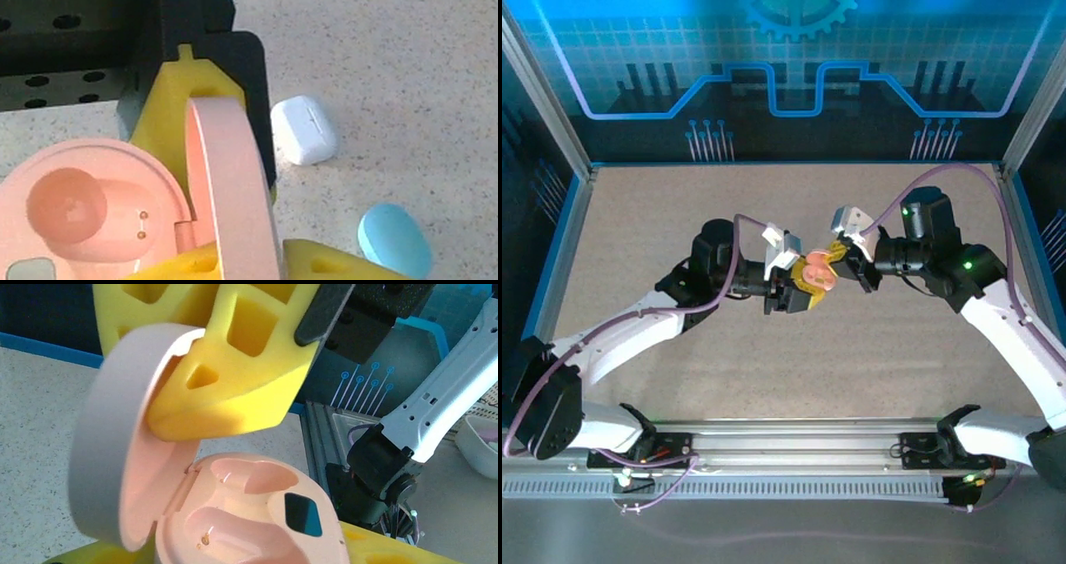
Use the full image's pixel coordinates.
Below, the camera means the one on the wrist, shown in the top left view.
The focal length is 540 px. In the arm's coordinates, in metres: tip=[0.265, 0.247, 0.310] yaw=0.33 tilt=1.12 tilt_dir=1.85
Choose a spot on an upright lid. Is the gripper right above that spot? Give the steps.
Upright lid: at (232, 213)
Spot straight below the gripper: (265, 266)
Error right in the picture: about -0.007 m
Error up in the picture: about 0.000 m
Picture right, in the arm's axes = (cos(yaw), sin(yaw)) = (cos(0.33), sin(0.33)) = (0.946, 0.324)
Picture up, in the arm's axes = (-sin(yaw), cos(yaw)) = (-0.324, 0.946)
Move = error right * picture right + error up * picture up = -0.007 * (0.946, 0.324) + 0.000 * (-0.324, 0.946) = (-0.007, -0.002) m
Target = tip + move = (0.265, 0.247) + (-0.007, -0.002) = (0.258, 0.245) m
Distance to move = sqrt((-0.007)^2 + (-0.002)^2) = 0.007 m
Lined up (within 0.02 m)? 0.007 < 0.02, so yes
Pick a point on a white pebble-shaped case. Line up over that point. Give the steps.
White pebble-shaped case: at (303, 129)
Spot straight below the gripper: (265, 266)
Error right in the picture: about 0.062 m
Error up in the picture: about 0.197 m
Picture right, in the arm's axes = (cos(yaw), sin(yaw)) = (cos(0.33), sin(0.33)) = (0.946, 0.324)
Picture up, in the arm's axes = (-sin(yaw), cos(yaw)) = (-0.324, 0.946)
Move = error right * picture right + error up * picture up = 0.062 * (0.946, 0.324) + 0.197 * (-0.324, 0.946) = (-0.005, 0.206) m
Target = tip + move = (0.265, 0.247) + (-0.005, 0.206) = (0.260, 0.453) m
Distance to move = sqrt((-0.005)^2 + 0.206^2) = 0.206 m
Lined up before moving (within 0.02 m)? 0.206 >= 0.02, so no
